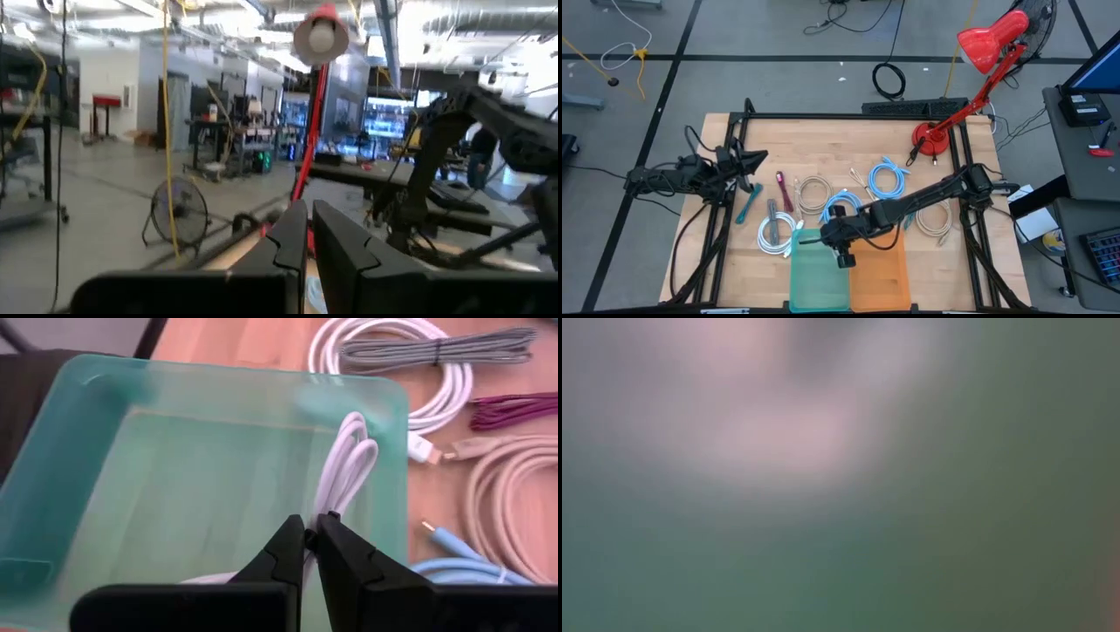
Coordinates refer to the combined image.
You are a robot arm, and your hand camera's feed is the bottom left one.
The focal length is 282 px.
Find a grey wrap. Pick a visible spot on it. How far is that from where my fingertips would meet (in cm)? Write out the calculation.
Where the fingertips would meet: pixel (307, 524), depth ~ 10.9 cm
Grey wrap: pixel (436, 353), depth ~ 25.0 cm
Ahead = object depth - fingertip depth = 25.0 - 10.9 = 14.1 cm
Right of the fingertips ~ 13.0 cm
Down from the fingertips ~ -12.9 cm
Distance = sqrt(ahead**2 + right**2 + down**2) = sqrt(14.1**2 + 13.0**2 + (-12.9)**2) = 23.1 cm
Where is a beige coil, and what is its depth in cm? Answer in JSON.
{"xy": [500, 492], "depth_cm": 21.0}
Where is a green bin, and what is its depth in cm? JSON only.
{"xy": [131, 492], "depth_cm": 24.3}
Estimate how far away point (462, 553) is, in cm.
19.2
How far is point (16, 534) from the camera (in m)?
0.193
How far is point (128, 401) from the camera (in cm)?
26.4
